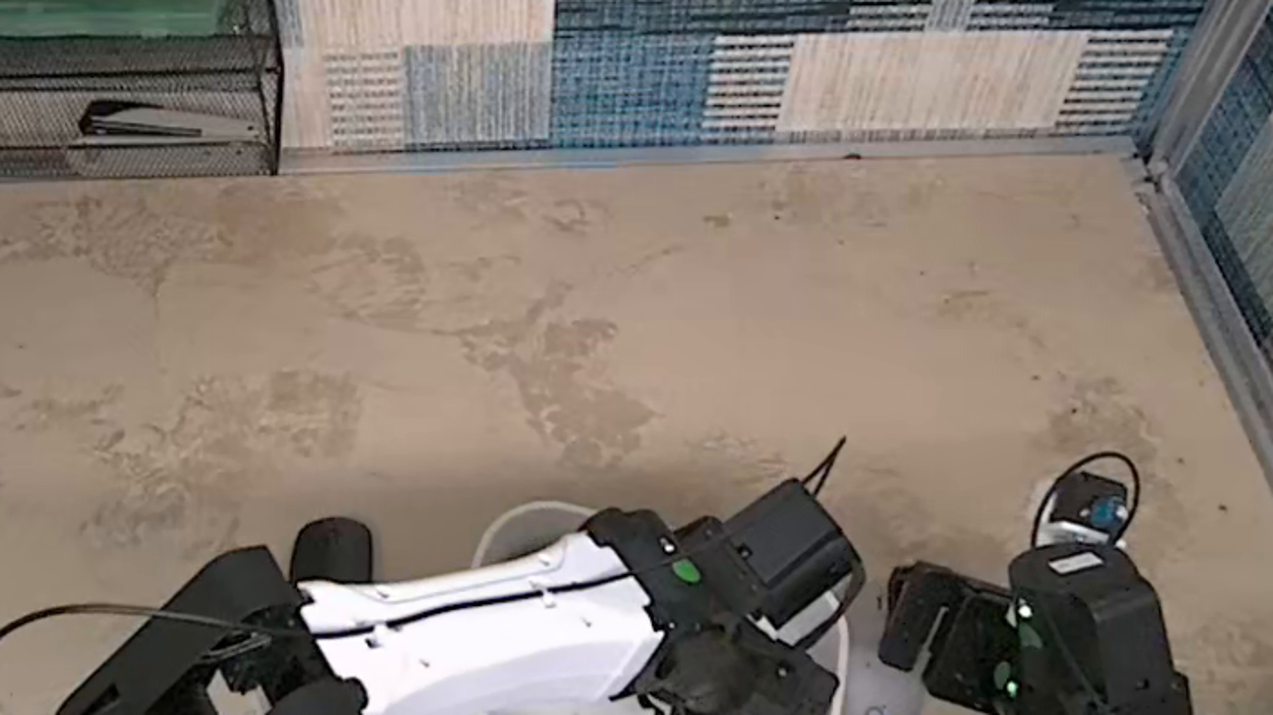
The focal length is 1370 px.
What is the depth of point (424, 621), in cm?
54.9
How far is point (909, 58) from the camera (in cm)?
120.4
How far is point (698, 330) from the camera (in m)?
1.12
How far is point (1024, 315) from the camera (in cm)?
112.6
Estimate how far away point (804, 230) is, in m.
1.19
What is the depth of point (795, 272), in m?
1.15
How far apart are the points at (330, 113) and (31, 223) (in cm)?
27.7
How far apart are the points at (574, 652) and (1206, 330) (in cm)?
78.2
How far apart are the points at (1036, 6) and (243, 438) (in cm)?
74.9
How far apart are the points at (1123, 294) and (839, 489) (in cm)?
33.1
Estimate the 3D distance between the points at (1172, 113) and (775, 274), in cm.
40.0
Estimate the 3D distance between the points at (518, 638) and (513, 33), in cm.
70.5
